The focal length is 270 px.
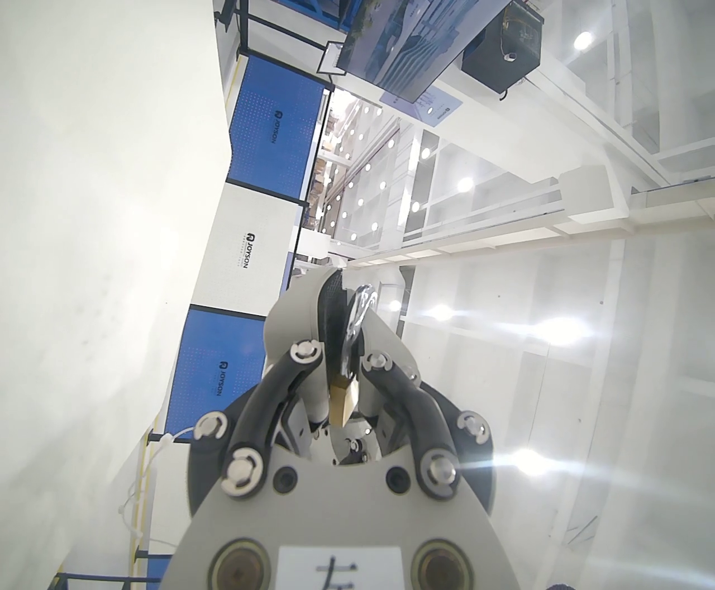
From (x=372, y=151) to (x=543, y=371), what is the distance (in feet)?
32.804

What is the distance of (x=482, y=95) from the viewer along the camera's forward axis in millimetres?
2847

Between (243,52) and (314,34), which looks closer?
(314,34)

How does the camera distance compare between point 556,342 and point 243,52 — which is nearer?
point 243,52

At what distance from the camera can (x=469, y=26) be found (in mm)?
1605

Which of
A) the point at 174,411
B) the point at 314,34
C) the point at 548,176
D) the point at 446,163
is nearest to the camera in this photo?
the point at 314,34

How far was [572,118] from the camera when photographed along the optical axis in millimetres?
3191

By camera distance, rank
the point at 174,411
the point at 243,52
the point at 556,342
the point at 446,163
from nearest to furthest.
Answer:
the point at 243,52, the point at 174,411, the point at 556,342, the point at 446,163

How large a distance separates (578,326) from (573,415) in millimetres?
1646

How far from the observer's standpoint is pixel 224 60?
2346mm

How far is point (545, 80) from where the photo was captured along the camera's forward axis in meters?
2.882

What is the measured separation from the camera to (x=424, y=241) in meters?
8.300

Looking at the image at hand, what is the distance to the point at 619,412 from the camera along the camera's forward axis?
407.9 centimetres

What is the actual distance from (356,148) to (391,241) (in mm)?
4850

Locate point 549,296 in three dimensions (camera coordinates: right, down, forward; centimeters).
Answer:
(419.2, 3.5, 536.7)

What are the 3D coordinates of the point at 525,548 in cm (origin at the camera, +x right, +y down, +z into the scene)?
(345.6, 490.1, 470.8)

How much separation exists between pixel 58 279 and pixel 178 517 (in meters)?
4.697

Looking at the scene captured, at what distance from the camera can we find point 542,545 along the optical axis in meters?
4.502

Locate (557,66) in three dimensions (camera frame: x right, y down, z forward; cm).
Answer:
(253.6, -275.4, 292.0)

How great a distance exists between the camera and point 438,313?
25.570 ft

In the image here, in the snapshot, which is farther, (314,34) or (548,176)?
(548,176)

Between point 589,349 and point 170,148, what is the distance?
644.9 centimetres

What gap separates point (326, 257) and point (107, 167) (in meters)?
11.202
